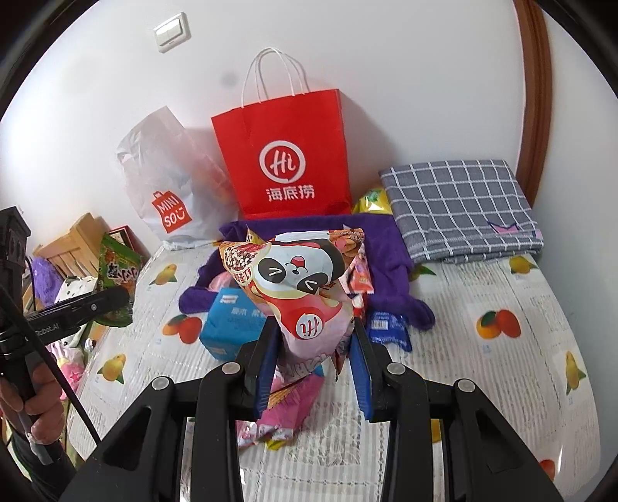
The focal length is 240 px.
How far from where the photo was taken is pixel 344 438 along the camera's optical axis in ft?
0.646

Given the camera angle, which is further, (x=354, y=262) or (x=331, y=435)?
(x=354, y=262)

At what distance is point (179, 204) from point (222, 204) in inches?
3.85

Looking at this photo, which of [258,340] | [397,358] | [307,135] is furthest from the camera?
[307,135]

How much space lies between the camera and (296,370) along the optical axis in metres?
0.104

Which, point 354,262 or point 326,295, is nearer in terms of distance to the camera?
point 326,295

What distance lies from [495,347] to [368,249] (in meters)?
0.266

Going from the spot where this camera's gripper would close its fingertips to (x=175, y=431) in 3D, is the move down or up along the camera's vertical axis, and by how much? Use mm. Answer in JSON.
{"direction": "down", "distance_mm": 17}

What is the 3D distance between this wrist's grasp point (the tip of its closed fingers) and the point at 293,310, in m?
0.037

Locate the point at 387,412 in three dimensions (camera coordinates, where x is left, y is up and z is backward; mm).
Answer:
(-24, -49, -64)

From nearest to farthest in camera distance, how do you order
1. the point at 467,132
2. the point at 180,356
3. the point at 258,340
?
the point at 258,340 → the point at 180,356 → the point at 467,132

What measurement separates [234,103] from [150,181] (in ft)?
0.785

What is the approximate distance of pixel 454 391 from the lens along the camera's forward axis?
6.3 cm

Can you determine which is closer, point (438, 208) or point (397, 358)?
point (397, 358)

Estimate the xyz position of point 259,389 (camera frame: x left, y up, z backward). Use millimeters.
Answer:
(18, -42, -70)

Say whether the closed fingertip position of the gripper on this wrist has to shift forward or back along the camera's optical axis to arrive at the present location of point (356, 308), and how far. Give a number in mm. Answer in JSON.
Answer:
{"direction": "forward", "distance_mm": 141}

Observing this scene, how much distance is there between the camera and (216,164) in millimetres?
475

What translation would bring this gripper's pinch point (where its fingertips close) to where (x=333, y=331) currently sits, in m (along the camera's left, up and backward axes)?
(-0.007, 0.007, 0.029)

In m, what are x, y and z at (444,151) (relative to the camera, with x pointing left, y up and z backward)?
(-0.290, 0.249, -0.429)

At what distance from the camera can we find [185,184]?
40.0cm

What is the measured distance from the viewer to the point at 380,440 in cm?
18.8

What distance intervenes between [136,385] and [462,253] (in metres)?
0.568

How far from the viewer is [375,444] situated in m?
0.186

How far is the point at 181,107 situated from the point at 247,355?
57.8 cm

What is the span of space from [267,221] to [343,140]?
0.224 metres

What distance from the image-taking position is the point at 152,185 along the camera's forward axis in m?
0.389

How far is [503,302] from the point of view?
10.92 inches
